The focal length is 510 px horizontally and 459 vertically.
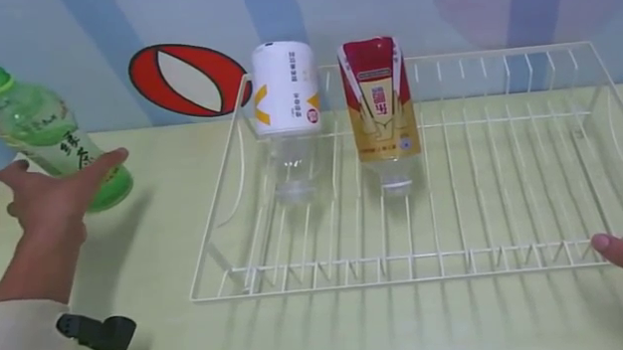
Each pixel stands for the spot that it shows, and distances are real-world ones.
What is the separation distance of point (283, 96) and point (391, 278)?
0.749 feet

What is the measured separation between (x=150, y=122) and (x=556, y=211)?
0.526 meters

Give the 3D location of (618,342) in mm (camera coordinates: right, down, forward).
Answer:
(272, 167, 446)

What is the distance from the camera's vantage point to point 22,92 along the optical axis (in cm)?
57.0

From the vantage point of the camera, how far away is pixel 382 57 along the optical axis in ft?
1.624

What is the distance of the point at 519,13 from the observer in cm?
52.9

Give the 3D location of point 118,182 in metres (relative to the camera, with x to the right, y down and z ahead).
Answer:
(-0.223, 0.007, 0.667)

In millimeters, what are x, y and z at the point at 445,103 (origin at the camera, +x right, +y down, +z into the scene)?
(156, -91, 584)

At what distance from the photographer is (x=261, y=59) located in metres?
0.531

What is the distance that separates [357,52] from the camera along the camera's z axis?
0.501 metres

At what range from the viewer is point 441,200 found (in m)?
0.563

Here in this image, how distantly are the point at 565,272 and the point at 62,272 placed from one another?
17.77 inches

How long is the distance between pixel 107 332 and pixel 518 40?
1.705 feet

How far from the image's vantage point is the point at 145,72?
2.119 ft

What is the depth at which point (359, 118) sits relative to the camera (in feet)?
1.671

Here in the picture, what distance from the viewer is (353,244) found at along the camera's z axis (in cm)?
56.6

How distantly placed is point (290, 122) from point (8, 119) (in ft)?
0.929

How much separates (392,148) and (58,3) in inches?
15.04
